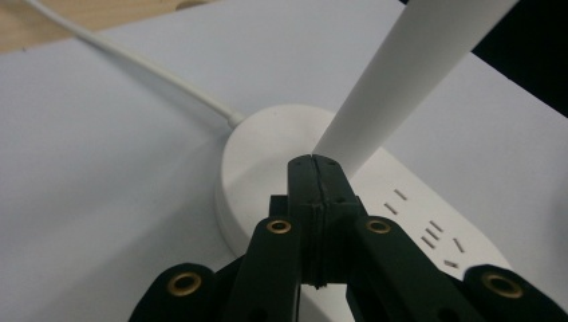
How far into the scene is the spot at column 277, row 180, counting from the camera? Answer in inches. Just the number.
5.4

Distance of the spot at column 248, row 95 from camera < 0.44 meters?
Yep.

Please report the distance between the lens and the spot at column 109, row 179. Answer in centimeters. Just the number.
14.6

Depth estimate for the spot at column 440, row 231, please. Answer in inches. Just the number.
5.9

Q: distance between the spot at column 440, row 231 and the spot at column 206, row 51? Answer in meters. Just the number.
0.198

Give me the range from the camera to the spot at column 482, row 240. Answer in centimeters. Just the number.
15.5

